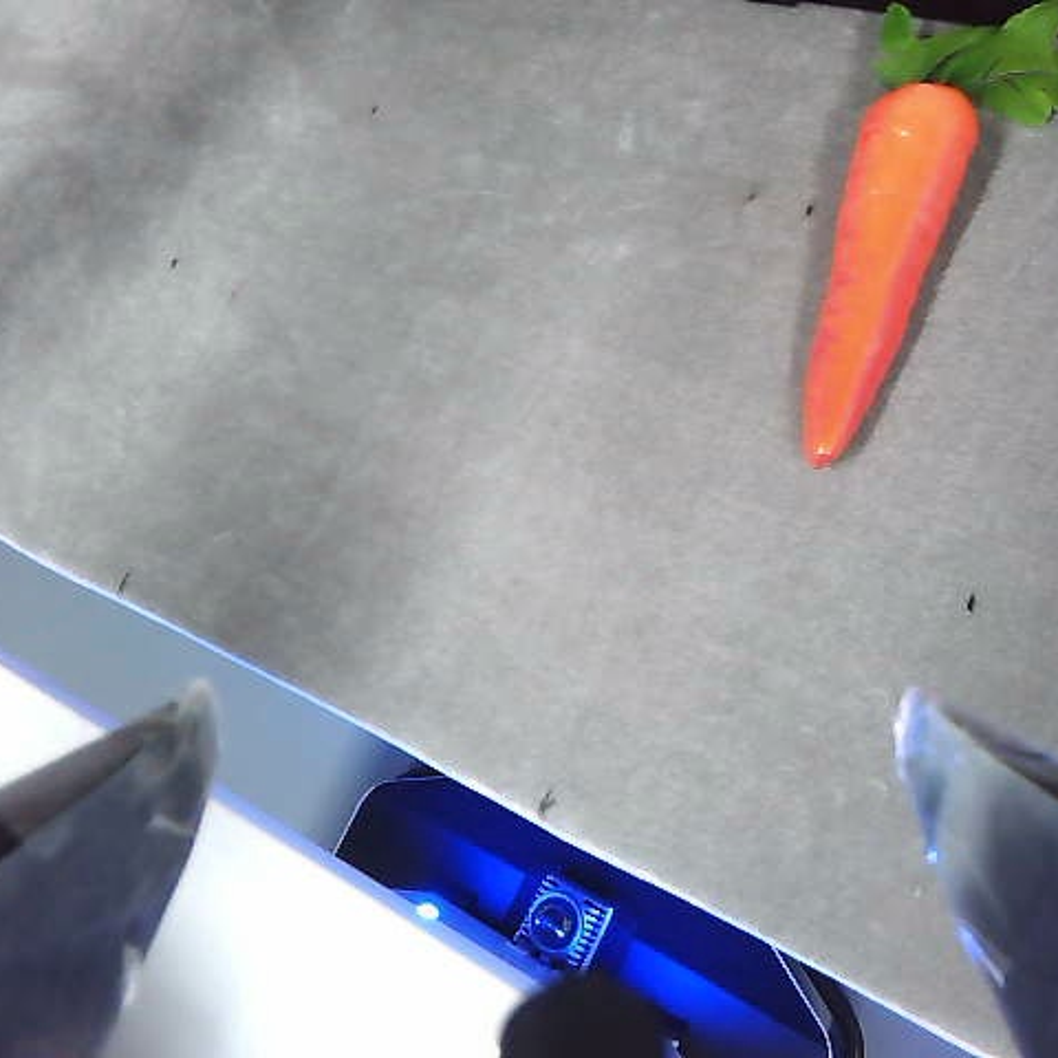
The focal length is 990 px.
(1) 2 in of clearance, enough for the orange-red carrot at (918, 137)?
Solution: Yes.
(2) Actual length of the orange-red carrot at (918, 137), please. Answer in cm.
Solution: 13.2 cm.
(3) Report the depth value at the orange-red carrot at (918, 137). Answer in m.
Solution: 0.345 m.
